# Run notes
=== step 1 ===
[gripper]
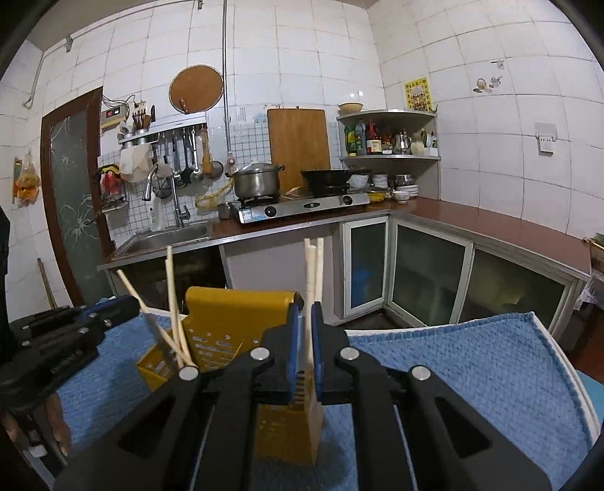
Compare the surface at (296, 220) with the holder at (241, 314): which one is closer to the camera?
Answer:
The holder at (241, 314).
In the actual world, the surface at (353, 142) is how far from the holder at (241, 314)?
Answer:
1.68 metres.
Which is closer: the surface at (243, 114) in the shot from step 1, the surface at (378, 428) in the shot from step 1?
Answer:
The surface at (378, 428) in the shot from step 1.
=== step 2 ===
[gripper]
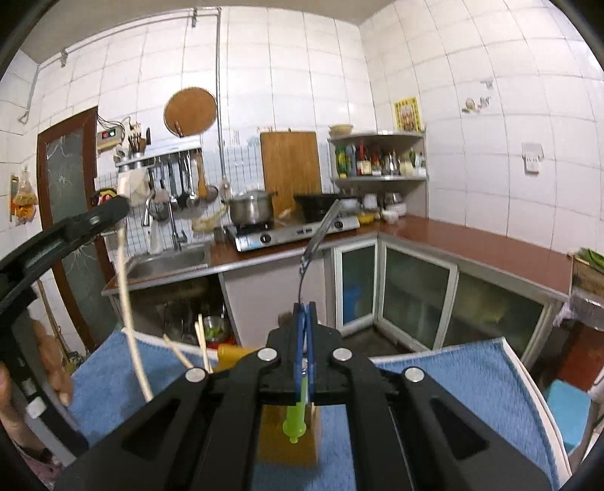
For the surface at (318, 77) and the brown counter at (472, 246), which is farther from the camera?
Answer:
The surface at (318, 77).
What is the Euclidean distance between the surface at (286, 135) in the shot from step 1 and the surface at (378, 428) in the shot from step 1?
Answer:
1.62 metres.
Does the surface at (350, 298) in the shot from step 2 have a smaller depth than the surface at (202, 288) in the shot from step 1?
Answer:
No.
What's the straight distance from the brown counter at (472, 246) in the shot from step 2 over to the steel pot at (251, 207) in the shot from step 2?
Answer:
1.15 metres.
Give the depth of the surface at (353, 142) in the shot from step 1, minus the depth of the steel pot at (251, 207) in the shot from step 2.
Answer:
0.39 metres.
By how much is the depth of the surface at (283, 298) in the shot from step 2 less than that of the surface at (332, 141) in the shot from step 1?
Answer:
0.35 metres.
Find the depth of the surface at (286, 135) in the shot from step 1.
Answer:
1.45 metres.
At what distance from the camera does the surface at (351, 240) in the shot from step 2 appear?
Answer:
1.25 metres.
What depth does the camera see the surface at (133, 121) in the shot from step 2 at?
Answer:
1.07 metres.
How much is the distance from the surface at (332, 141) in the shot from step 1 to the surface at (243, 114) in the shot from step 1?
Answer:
0.67 metres.
